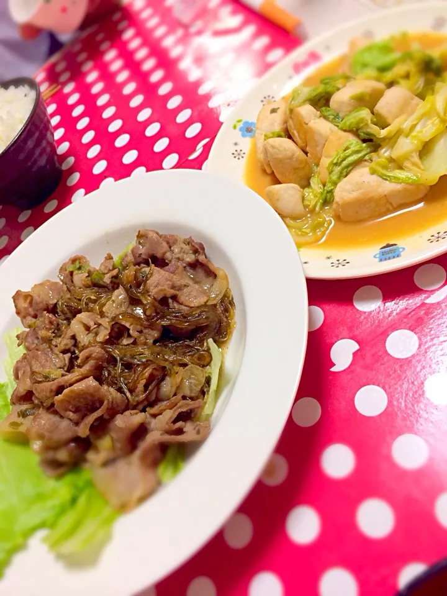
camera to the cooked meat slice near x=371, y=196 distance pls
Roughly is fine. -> The cooked meat slice near x=371, y=196 sits about 391 millimetres away.
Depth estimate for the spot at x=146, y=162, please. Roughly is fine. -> The spot at x=146, y=162 sits about 533 millimetres away.
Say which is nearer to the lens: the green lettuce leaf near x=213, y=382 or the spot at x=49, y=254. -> Should be the green lettuce leaf near x=213, y=382.
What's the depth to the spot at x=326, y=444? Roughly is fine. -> 334 millimetres, roughly.
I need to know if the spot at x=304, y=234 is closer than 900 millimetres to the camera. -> yes
